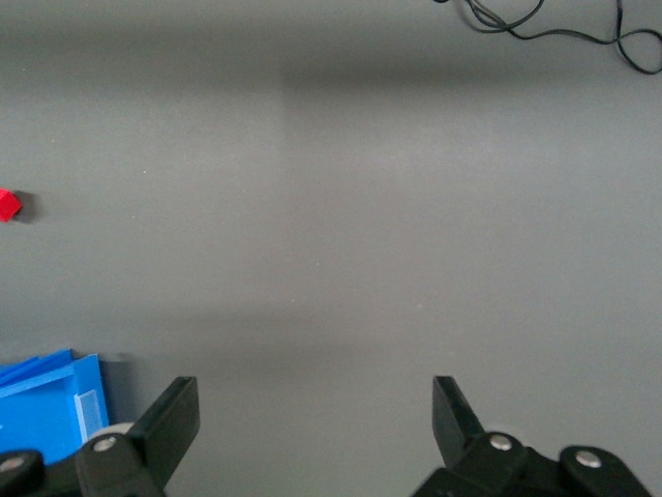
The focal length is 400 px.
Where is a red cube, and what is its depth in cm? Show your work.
Location: (10, 204)
Endpoints: (10, 192), (10, 218)
Apparent size = 218 − 192 = 26 px
Actual size ≈ 4.0 cm
Distance from the camera = focal length × actual size / apparent size = 400 × 4.0 / 26 = 61.5 cm
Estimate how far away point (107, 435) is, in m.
0.12
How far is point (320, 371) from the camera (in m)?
0.63
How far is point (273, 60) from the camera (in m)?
0.58
